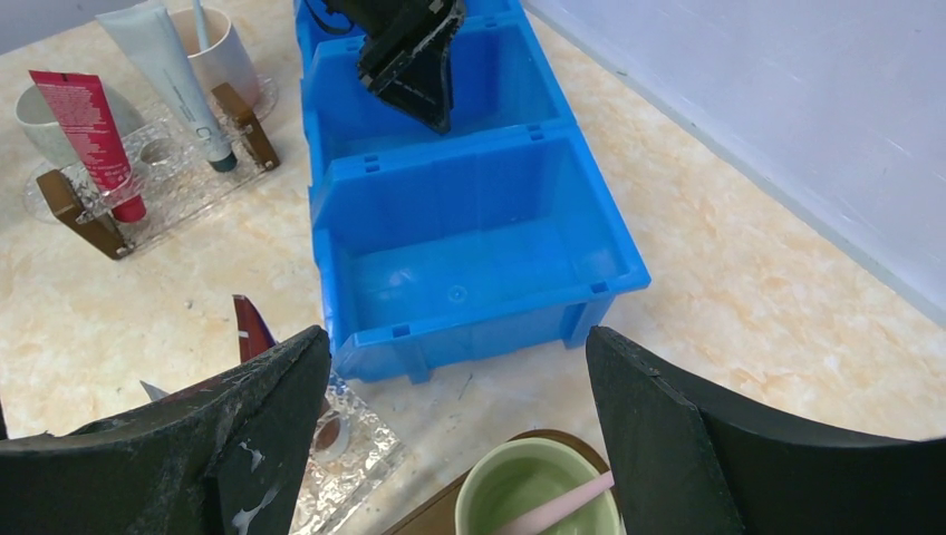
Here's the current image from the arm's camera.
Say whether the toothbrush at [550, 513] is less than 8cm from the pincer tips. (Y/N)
N
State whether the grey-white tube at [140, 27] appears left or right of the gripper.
The grey-white tube at [140, 27]? left.
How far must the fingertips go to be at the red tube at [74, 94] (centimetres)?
Approximately 42.1cm.
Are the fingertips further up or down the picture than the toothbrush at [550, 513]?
The fingertips are further up in the picture.
